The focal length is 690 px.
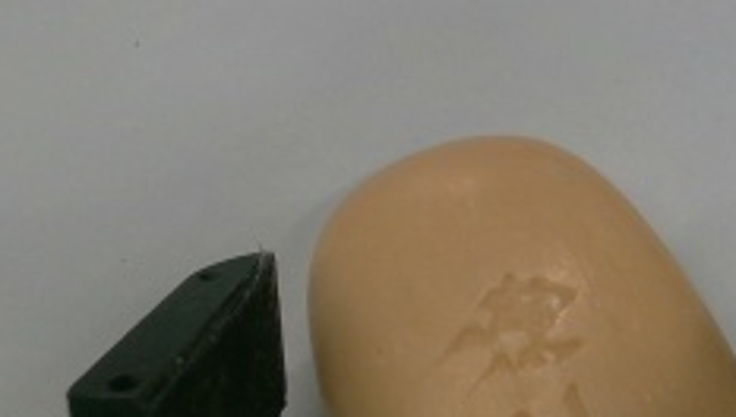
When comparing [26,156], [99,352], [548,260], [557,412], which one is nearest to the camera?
[557,412]

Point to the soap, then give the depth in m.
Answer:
[557,402], 0.076 m

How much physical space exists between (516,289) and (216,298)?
0.042 metres

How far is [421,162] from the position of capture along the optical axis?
10.7 centimetres

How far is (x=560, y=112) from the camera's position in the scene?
0.138 m

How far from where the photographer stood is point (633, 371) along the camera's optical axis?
0.081 m

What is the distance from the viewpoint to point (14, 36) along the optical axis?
0.168 metres

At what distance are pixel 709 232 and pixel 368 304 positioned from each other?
0.222 ft

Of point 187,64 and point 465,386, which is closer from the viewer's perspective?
point 465,386

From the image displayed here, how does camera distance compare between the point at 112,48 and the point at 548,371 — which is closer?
the point at 548,371

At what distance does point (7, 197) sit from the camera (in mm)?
147

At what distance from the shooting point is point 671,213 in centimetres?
12.4

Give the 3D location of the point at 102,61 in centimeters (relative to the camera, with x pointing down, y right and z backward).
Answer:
(-3.2, -5.7, -16.1)

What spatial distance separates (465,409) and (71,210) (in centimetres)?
9.8

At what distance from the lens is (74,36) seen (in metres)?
0.165

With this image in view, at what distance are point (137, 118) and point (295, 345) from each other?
0.071 meters

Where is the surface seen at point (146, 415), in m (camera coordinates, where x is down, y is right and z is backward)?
(0.019, -0.020, -0.065)

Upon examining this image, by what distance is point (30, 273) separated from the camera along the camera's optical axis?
0.453 ft
